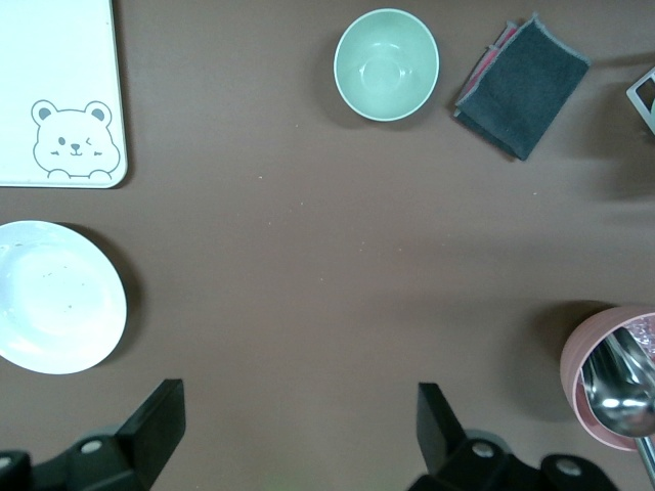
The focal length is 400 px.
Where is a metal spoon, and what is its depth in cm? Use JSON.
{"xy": [617, 372], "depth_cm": 53.5}
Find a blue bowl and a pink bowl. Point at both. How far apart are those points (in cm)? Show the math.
Blue bowl: at (387, 53), depth ≈ 48.6 cm
Pink bowl: at (597, 327), depth ≈ 50.4 cm
Gap in the image plane ≈ 43.8 cm
Depth gap = 50.4 − 48.6 = 1.8 cm
Distance = √(gap in the image plane² + depth gap²) = √(43.8² + 1.8²) = 43.8 cm
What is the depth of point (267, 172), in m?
0.53
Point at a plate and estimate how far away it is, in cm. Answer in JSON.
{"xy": [62, 301], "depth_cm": 57.3}
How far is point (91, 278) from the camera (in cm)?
56.3
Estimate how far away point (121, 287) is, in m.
0.54
